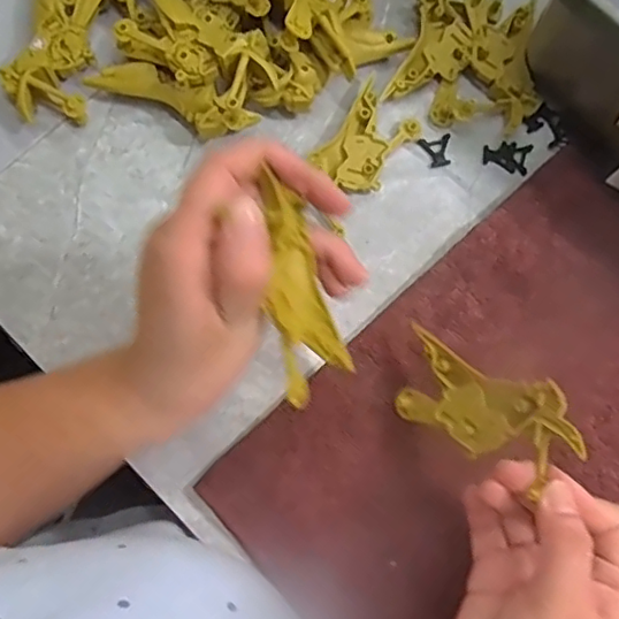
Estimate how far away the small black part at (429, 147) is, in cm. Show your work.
Edges: (416, 142), (448, 142)
Real span ≈ 2.1 cm
Span in pixels = 448 - 416 = 32 px
Focal length ≈ 660 px
Distance from the camera = focal length · real span / span in pixels = 660 · 2.1 / 32 = 43.3 cm
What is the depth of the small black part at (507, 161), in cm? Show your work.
Edges: (483, 148), (533, 148)
Real span ≈ 3.2 cm
Span in pixels = 533 - 483 = 50 px
Distance from the camera = focal length · real span / span in pixels = 660 · 3.2 / 50 = 42.2 cm
